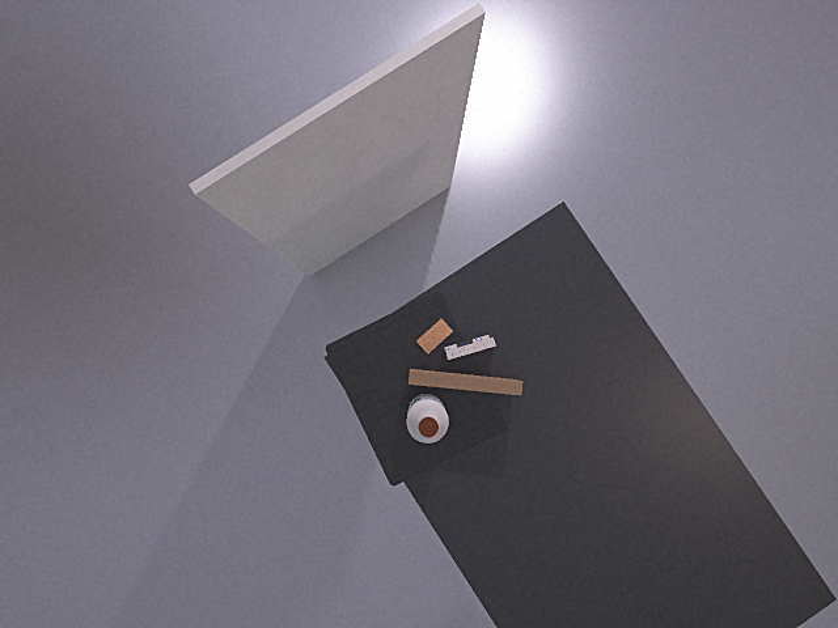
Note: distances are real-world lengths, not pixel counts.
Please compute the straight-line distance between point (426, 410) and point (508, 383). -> Approximately 0.180 m
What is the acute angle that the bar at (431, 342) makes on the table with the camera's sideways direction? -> Approximately 42°
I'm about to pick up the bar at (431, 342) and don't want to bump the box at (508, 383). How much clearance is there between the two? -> Approximately 0.031 m
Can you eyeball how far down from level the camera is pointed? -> Approximately 86°
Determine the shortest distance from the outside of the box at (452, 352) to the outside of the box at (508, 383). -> Approximately 0.024 m
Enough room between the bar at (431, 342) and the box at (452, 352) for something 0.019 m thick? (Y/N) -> N
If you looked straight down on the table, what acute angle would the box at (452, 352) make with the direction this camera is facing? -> Approximately 72°
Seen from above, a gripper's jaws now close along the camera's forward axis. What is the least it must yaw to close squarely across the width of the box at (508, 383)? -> Approximately 6°
